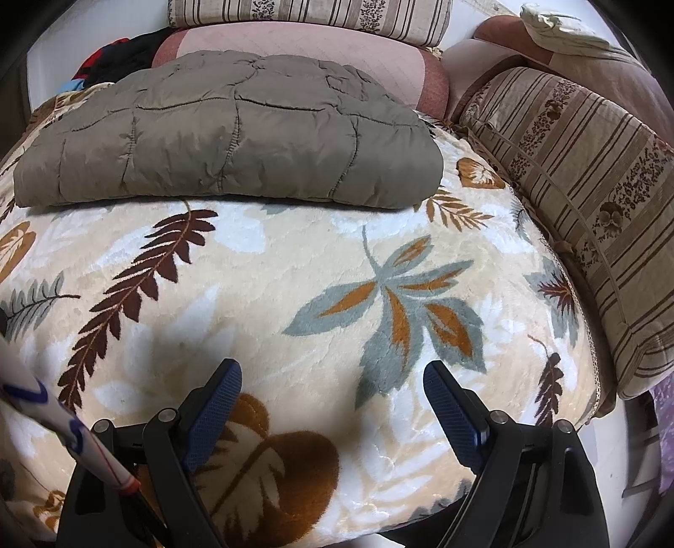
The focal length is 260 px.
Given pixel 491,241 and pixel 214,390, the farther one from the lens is pixel 491,241.
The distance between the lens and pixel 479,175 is 368 millimeters.
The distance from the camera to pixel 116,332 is 121 millimeters.
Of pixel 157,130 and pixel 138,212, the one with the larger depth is pixel 138,212.
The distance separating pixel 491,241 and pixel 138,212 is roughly 375 millimeters.
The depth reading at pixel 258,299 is 164 millimeters.
